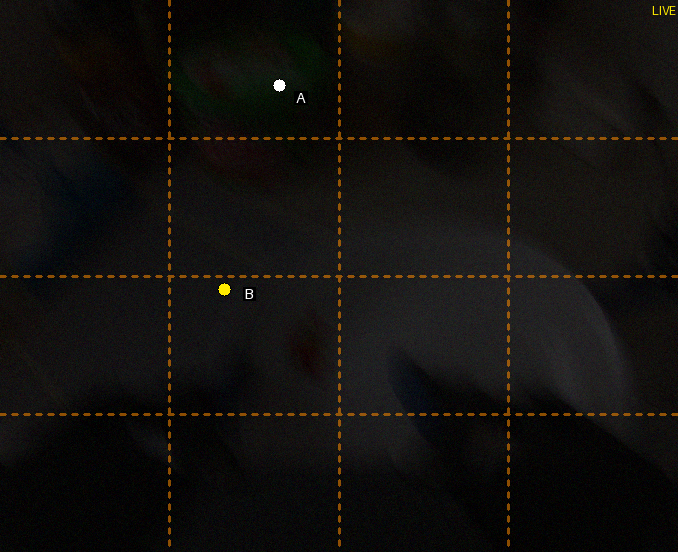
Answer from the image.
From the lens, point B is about 20.5cm away.
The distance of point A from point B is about 12.4cm.
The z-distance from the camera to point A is 18.7cm.
